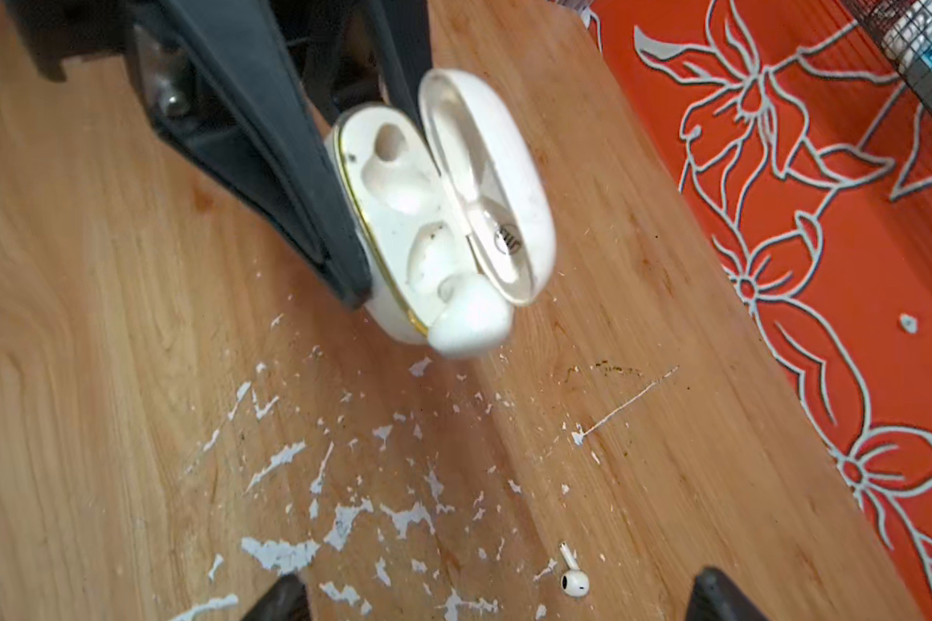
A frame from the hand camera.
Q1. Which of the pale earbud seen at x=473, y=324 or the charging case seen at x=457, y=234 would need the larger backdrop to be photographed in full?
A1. the charging case

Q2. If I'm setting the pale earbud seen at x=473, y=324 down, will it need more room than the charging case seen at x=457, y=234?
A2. no

